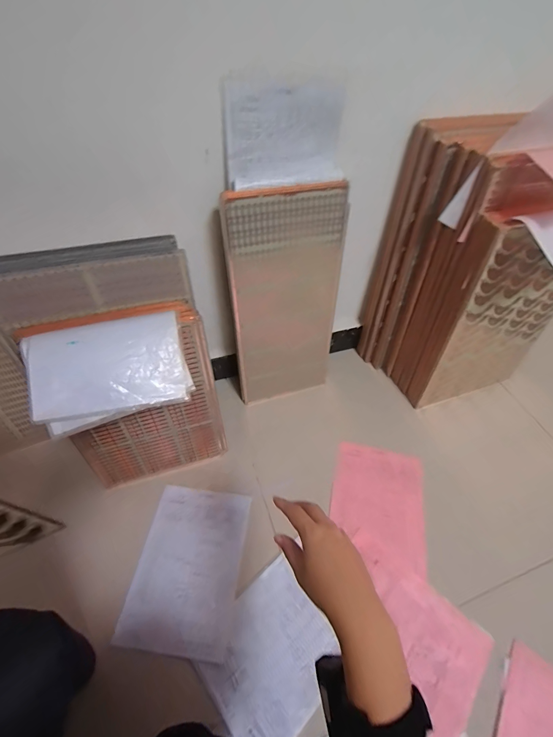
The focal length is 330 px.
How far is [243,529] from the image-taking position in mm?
710

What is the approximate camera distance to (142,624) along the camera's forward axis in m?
0.61

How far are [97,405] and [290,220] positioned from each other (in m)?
0.46

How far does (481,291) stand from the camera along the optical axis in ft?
2.19

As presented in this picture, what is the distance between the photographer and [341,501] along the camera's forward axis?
76.1 cm

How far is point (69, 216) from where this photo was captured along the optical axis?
22.49 inches

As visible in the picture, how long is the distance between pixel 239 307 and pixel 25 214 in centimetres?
38.5

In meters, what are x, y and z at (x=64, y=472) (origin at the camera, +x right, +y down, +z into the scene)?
(-0.512, 0.250, 0.802)

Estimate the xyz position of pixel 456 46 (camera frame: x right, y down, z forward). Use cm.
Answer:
(33.3, -59.7, 61.5)

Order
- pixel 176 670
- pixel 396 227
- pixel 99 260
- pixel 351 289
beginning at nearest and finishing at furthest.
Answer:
pixel 99 260, pixel 176 670, pixel 396 227, pixel 351 289

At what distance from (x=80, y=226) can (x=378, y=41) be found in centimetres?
61.8

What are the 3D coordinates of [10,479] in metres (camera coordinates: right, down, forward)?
(-0.617, 0.258, 0.771)

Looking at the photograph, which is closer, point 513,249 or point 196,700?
point 196,700

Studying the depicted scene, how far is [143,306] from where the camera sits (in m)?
0.57

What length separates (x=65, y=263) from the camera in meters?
0.49

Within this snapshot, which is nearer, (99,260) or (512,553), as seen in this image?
(99,260)

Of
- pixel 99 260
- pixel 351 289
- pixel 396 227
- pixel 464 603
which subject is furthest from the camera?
pixel 351 289

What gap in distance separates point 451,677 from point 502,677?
0.08 m

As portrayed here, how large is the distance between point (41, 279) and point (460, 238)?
0.73 m

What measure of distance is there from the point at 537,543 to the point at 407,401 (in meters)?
0.41

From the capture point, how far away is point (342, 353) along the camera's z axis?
1.03 metres

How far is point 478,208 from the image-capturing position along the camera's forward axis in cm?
60.3
